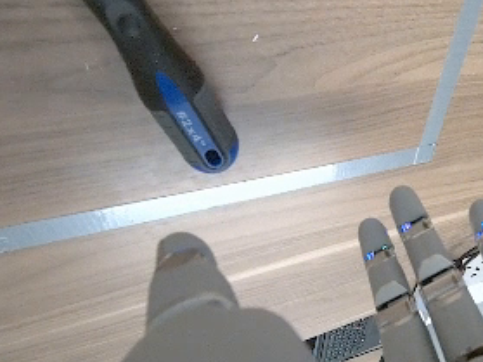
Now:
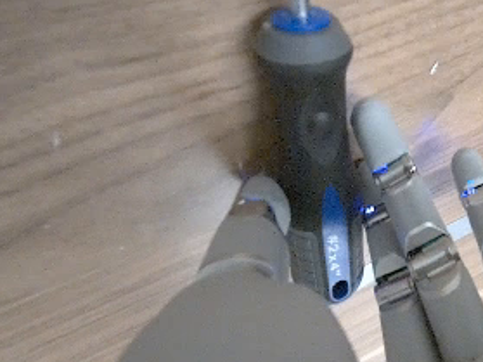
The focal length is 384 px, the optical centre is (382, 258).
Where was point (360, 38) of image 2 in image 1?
out of view
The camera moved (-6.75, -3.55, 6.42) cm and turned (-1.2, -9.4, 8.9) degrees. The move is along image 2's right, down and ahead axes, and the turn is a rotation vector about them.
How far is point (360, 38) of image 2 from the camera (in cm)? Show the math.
In image 1: out of view, so can't triangulate
Estimated depth: about 12.2 cm
